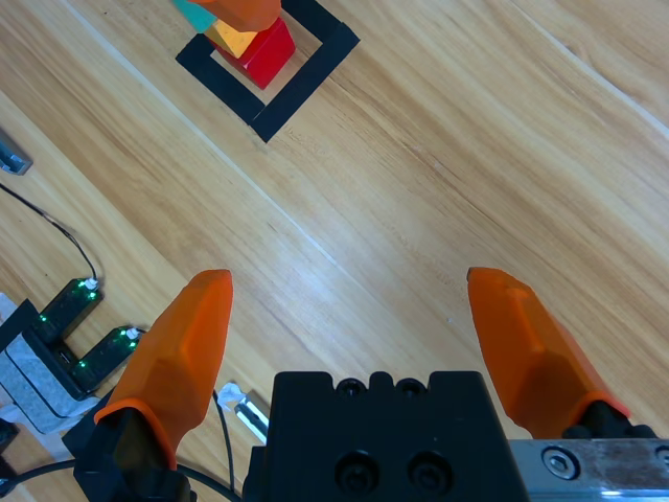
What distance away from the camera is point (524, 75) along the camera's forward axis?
283mm

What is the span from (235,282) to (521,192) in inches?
8.55

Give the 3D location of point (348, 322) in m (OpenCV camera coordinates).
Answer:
(0.011, 0.046, 0.302)

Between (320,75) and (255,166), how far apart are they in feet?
0.271

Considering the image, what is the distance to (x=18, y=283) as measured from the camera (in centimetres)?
33.7

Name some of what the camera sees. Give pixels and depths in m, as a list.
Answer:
- red cube [263,54]: 0.277 m

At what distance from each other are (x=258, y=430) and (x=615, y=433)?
0.853 ft

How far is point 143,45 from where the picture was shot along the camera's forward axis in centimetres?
32.2

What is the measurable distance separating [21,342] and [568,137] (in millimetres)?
433

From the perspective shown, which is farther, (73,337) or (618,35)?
(73,337)

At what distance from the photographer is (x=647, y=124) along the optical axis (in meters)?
0.273

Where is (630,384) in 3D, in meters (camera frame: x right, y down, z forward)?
(0.202, 0.085, 0.276)

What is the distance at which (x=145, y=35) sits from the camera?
0.321 meters

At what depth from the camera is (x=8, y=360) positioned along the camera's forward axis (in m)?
0.317

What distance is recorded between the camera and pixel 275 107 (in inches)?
12.11

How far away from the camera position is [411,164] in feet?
0.966

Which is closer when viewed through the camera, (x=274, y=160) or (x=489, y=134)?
(x=489, y=134)
